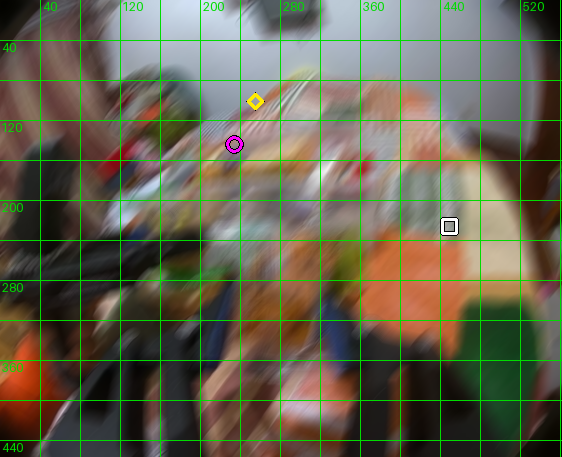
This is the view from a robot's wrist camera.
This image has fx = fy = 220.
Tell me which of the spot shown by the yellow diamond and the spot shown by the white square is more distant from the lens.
the spot shown by the yellow diamond

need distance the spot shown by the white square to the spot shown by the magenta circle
31.6 cm

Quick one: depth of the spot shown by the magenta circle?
32.1 cm

